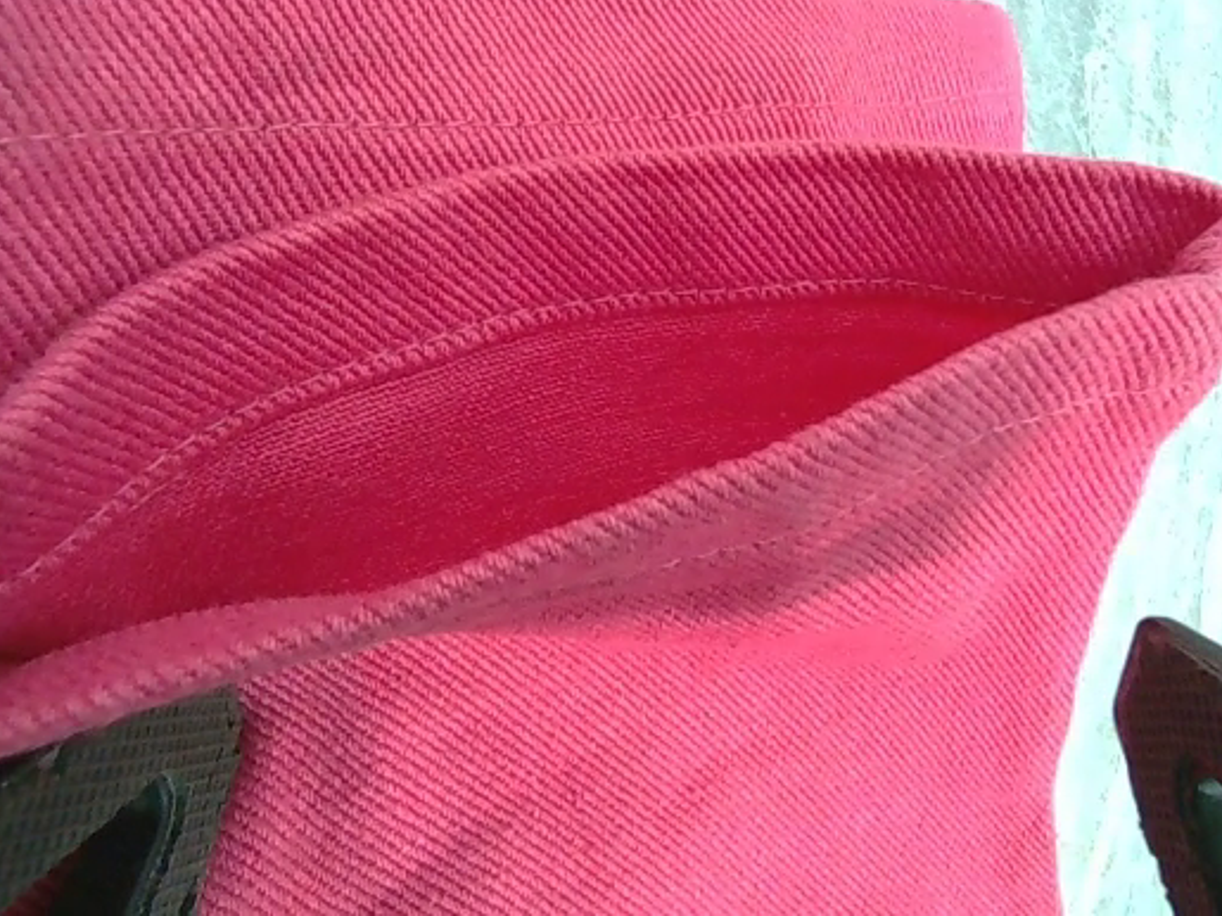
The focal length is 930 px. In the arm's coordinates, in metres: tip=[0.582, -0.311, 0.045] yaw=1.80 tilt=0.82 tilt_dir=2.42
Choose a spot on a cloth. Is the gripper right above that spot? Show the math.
Cloth: at (580, 371)
Where the gripper would land: (548, 622)
Error right in the picture ≈ 0.004 m
Error up in the picture ≈ 0.031 m
Picture right, in the arm's axes = (cos(yaw), sin(yaw)) = (cos(1.80), sin(1.80)) = (-0.227, 0.974)
Picture up, in the arm's axes = (-sin(yaw), cos(yaw)) = (-0.974, -0.227)
Move = error right · picture right + error up · picture up = 0.004 · (-0.227, 0.974) + 0.031 · (-0.974, -0.227) = (-0.031, -0.003) m
Target = tip + move = (0.582, -0.311) + (-0.031, -0.003) = (0.551, -0.314) m
Length of the move = √((-0.031)² + (-0.003)²) = 0.031 m
Lined up (within 0.02 m)? 0.031 ≥ 0.02, so no
